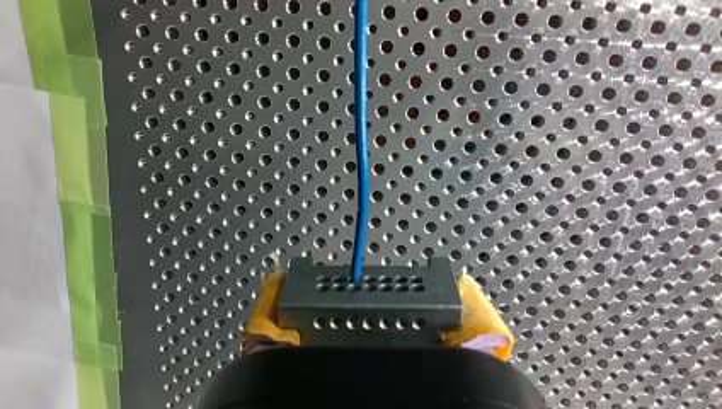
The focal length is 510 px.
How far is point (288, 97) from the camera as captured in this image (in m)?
0.343

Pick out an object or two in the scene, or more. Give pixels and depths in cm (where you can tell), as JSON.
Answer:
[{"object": "blue cable", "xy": [361, 171]}, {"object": "connector", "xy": [370, 295], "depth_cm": 11.5}]

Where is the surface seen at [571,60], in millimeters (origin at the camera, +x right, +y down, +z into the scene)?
(128, -98, 317)

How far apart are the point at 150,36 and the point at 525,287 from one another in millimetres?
312

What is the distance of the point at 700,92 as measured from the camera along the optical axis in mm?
317

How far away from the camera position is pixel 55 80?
0.355 meters

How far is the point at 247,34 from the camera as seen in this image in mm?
331

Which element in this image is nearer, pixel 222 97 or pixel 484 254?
pixel 222 97

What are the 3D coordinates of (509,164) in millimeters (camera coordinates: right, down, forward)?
(100, -37, 349)

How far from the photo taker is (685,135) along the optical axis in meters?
0.327

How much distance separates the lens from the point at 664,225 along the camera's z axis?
0.350 m

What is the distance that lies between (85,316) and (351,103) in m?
0.287

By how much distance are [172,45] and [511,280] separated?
286 mm

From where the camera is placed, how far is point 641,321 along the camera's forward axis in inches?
15.00

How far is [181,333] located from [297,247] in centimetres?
13.1

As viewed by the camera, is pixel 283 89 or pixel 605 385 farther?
pixel 605 385

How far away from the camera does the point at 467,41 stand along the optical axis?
1.048 feet

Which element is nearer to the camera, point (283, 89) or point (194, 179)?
point (283, 89)
